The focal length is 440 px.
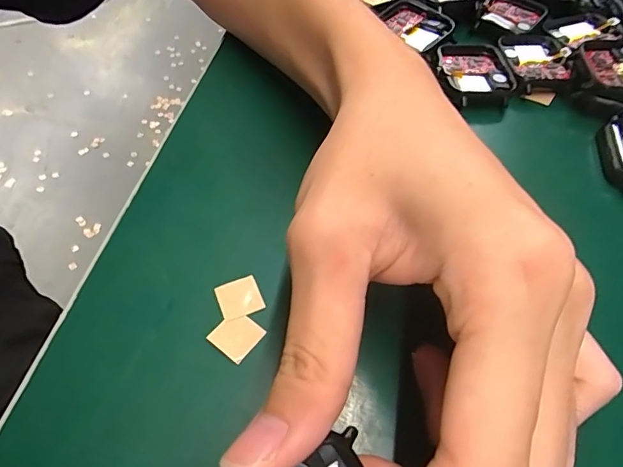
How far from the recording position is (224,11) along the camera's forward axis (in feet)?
0.820

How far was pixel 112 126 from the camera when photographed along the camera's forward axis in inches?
49.67

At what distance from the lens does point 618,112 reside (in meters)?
0.223

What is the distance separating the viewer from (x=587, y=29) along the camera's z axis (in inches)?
10.53

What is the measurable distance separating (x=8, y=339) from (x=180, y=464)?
9.40 inches

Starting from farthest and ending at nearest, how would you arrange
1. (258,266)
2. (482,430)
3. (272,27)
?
1. (272,27)
2. (258,266)
3. (482,430)

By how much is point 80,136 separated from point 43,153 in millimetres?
103

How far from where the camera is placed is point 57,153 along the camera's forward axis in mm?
1199

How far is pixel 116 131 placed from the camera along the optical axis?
4.108 feet

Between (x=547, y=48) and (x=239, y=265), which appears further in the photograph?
(x=547, y=48)

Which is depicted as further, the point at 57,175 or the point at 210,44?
the point at 210,44

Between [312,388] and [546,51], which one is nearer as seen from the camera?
[312,388]

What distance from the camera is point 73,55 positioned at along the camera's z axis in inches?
56.65

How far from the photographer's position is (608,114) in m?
0.227

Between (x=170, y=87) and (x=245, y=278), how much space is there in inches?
52.83

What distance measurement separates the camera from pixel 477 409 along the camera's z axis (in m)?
0.094

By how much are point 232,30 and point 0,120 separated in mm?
1319

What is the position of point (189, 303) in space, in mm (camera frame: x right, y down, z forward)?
(-45, 26, 163)

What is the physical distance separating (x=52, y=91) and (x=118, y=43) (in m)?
0.305

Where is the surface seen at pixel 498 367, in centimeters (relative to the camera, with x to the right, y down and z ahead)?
(4.0, 2.9, 9.5)

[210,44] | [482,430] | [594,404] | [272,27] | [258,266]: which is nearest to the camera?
[482,430]

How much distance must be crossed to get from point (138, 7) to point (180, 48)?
320 mm

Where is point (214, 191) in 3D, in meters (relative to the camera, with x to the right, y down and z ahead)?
(-0.043, -0.019, 0.197)
